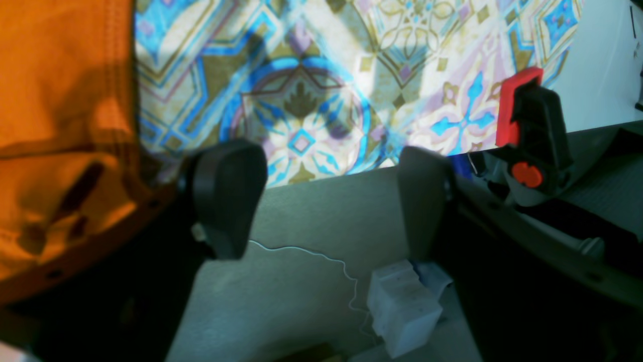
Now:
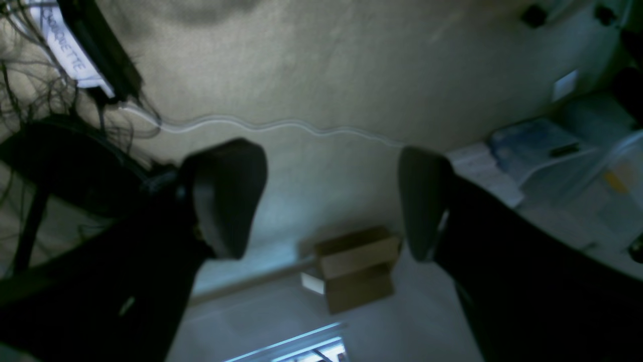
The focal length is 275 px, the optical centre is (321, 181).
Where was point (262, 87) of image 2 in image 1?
hidden
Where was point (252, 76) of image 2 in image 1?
hidden
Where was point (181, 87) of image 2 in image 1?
hidden
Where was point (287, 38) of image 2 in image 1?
hidden
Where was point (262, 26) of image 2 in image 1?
hidden
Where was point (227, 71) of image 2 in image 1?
hidden
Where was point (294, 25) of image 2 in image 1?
hidden
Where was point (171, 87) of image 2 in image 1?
hidden
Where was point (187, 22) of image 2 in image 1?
hidden
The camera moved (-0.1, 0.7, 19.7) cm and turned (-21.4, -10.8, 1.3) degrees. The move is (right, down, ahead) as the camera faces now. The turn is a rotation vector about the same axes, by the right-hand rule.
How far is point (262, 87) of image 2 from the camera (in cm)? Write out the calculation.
Match in image 1: hidden, so can't triangulate
Depth ~ 29.8 cm
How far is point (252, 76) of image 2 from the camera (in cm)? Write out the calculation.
Match in image 1: hidden, so can't triangulate
Depth ~ 28.6 cm
